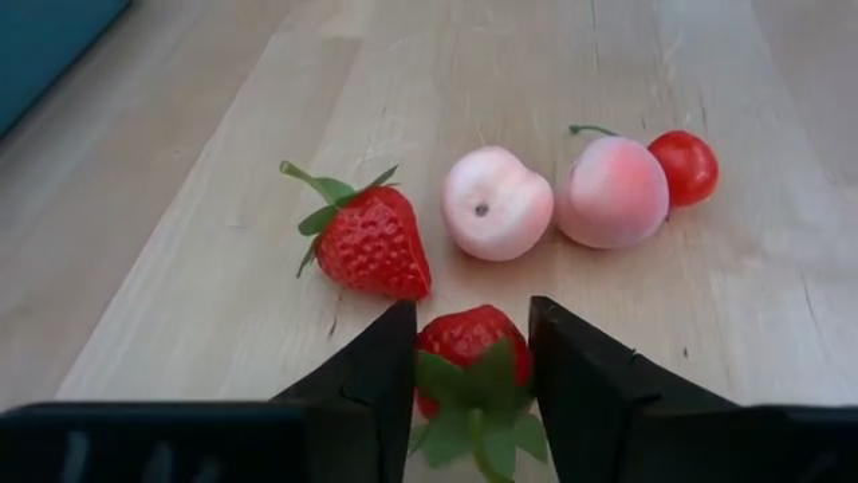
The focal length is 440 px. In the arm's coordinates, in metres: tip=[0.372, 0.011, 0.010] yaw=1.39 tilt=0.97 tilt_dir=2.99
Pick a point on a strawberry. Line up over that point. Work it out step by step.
Strawberry: at (475, 362)
Going straight down, the gripper lands at: (472, 321)
Gap right in the picture ≈ 0.000 m
Gap up in the picture ≈ -0.015 m
Picture right, in the arm's axes = (cos(yaw), sin(yaw)) = (cos(1.39), sin(1.39)) = (0.180, 0.984)
Picture up, in the arm's axes = (-sin(yaw), cos(yaw)) = (-0.984, 0.180)
Move = gap right × picture right + gap up × picture up = 0.000 × (0.180, 0.984) + (-0.015) × (-0.984, 0.180) = (0.015, -0.003) m
Goal = tip + move = (0.372, 0.011) + (0.015, -0.003) = (0.387, 0.008) m
Length of the move = √(0.015² + (-0.003)²) = 0.015 m
Lined up to begin with (within 0.02 m)? 0.015 < 0.02, so yes
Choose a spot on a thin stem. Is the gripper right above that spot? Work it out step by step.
Thin stem: at (577, 128)
Going straight down, the gripper lands at: (472, 321)
Gap right in the picture ≈ 0.047 m
Gap up in the picture ≈ 0.090 m
Picture right, in the arm's axes = (cos(yaw), sin(yaw)) = (cos(1.39), sin(1.39)) = (0.180, 0.984)
Picture up, in the arm's axes = (-sin(yaw), cos(yaw)) = (-0.984, 0.180)
Move = gap right × picture right + gap up × picture up = 0.047 × (0.180, 0.984) + 0.090 × (-0.984, 0.180) = (-0.080, 0.062) m
Goal = tip + move = (0.372, 0.011) + (-0.080, 0.062) = (0.292, 0.073) m
Length of the move = √((-0.080)² + 0.062²) = 0.101 m
Lined up (within 0.02 m)? 0.101 ≥ 0.02, so no
